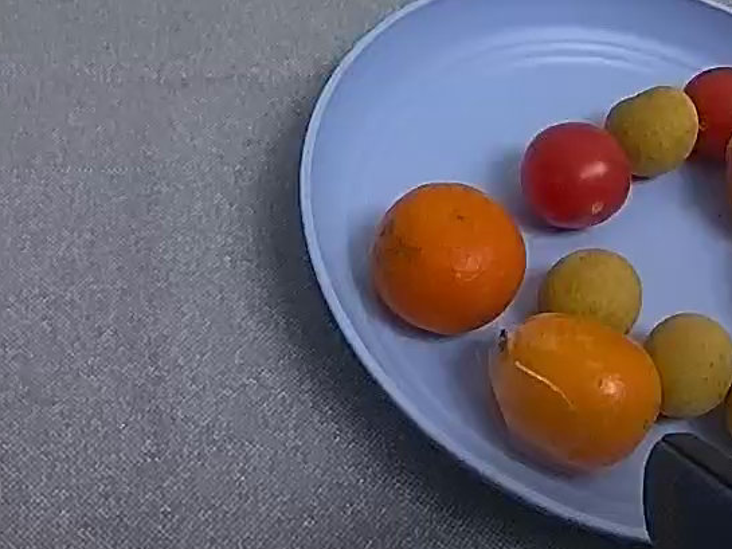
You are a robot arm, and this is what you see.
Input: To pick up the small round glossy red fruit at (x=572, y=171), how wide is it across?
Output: about 1.2 inches
